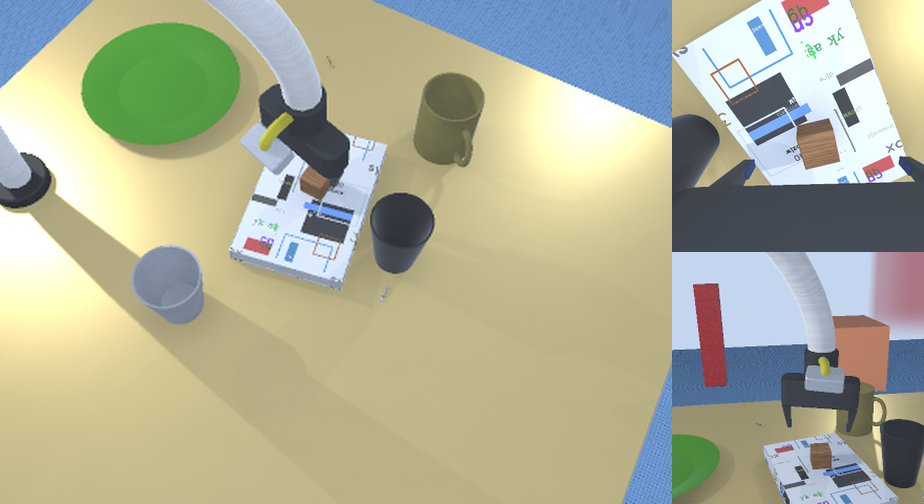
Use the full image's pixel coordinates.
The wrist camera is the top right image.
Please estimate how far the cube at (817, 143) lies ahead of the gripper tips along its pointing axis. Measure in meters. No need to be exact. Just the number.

0.05

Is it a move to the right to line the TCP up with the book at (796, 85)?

no

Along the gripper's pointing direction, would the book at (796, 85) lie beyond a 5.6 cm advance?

yes

